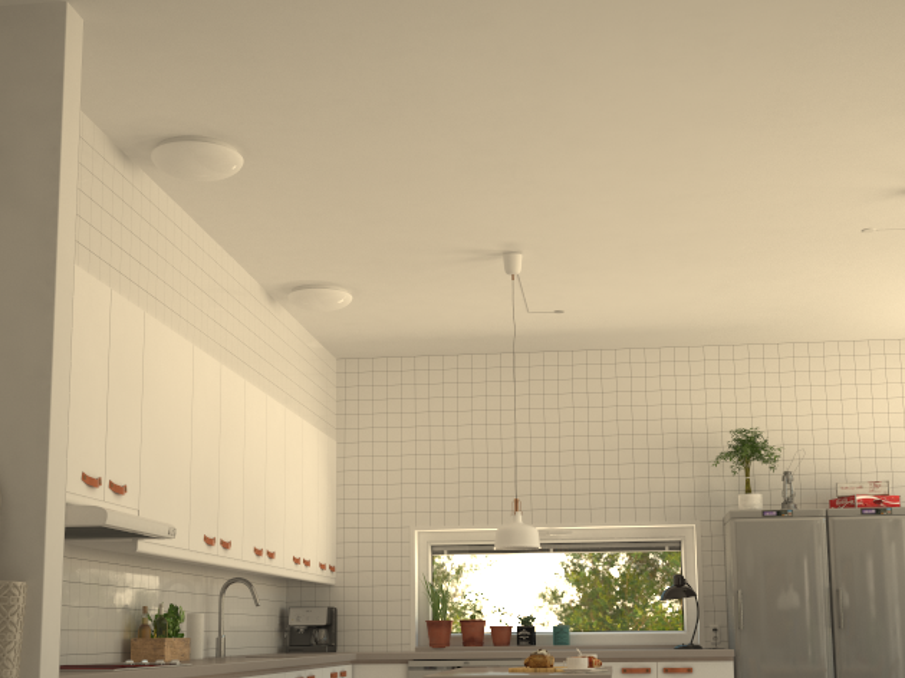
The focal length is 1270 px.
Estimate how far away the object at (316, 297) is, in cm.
696.6
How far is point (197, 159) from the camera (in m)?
4.878
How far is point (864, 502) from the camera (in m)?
7.814
